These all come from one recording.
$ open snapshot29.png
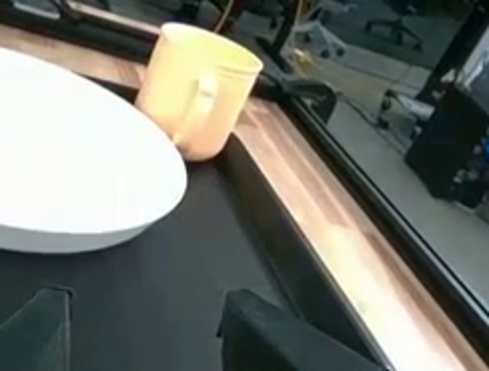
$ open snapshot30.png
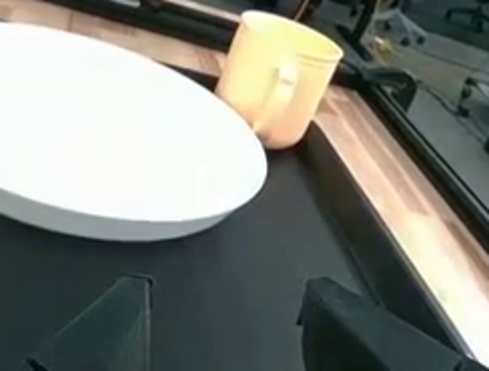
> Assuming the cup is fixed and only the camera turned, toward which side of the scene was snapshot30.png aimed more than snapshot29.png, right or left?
left
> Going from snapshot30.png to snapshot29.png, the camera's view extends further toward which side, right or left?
right
